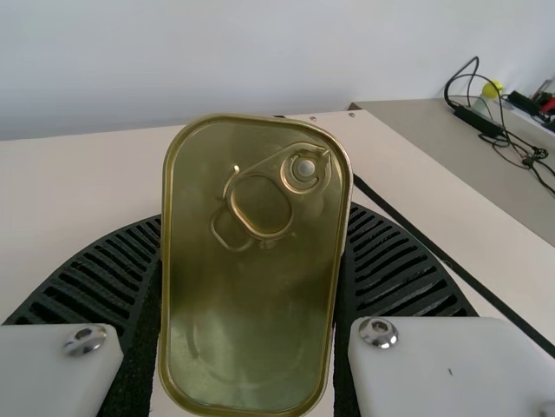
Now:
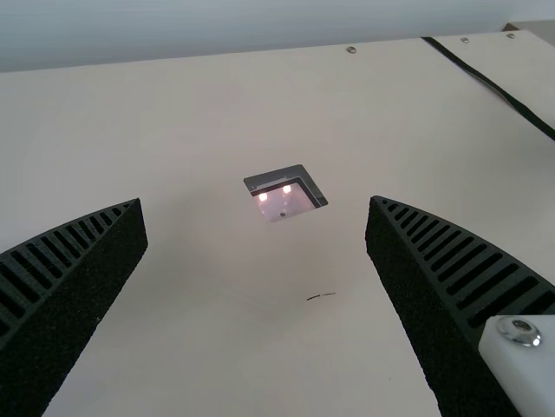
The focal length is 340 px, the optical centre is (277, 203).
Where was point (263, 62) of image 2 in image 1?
[104, 144]
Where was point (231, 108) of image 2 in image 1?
[55, 199]
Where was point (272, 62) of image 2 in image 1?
[115, 145]
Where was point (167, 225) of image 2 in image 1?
out of view
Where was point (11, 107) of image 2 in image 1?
out of view
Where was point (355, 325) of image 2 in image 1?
out of view
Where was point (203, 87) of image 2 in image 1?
[23, 176]
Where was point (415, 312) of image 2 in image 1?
on the gripper
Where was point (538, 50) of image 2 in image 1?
[372, 127]
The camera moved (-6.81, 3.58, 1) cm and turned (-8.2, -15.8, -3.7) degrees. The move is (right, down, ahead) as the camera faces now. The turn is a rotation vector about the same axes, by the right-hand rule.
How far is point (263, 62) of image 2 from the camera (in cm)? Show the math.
Same point in image 1: (104, 144)
Lens distortion: small
With the camera's turn undone = (104, 144) rotated by (8.2, 15.8, 3.7) degrees = (211, 92)
Parallax in x = 211 − 263 = -52 px
Pixels from centre = 211 − 277 = -66 px
Depth = (focal length × move right − pixels from centre × move ahead) ÷ parallax = (340 × (-6.81) − (-66) × 1) ÷ (-52) = (-2315.4 − (-66)) ÷ (-52) = -2249.4 ÷ (-52) = 43.3 cm
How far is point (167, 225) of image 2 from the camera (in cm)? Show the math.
Same point in image 1: out of view, so can't triangulate
Depth ≈ 25.9 cm
